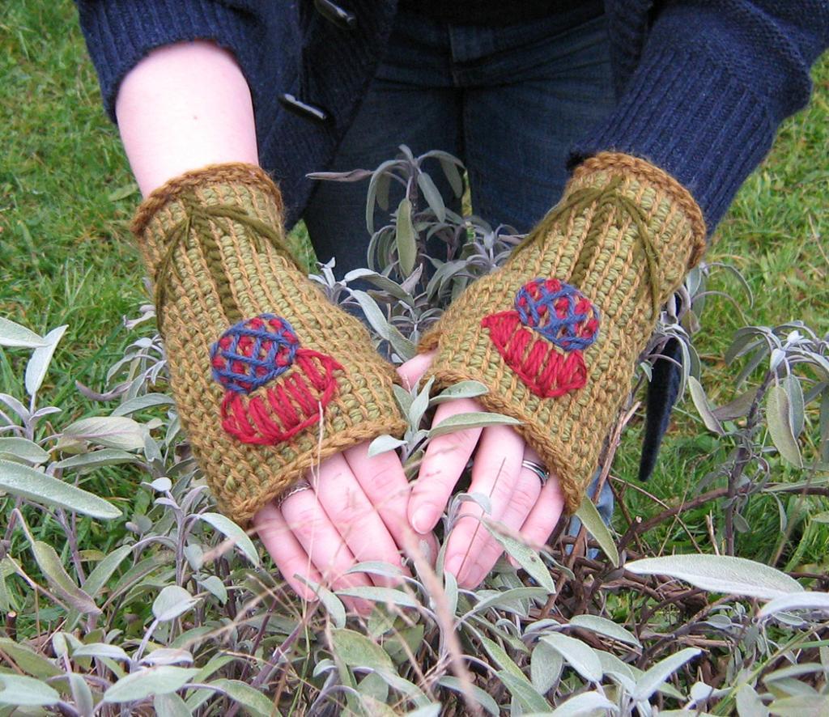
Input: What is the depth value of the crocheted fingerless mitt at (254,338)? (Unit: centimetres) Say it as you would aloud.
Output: sixty-three centimetres
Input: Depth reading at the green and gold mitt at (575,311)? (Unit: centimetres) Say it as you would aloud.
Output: sixty-five centimetres
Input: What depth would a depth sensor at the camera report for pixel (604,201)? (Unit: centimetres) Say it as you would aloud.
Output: sixty-eight centimetres
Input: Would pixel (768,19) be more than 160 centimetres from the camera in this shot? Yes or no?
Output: no
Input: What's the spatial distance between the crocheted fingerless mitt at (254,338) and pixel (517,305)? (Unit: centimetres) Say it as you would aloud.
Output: thirteen centimetres
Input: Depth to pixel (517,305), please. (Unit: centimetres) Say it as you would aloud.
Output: sixty-six centimetres
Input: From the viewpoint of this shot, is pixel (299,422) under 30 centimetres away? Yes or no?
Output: no
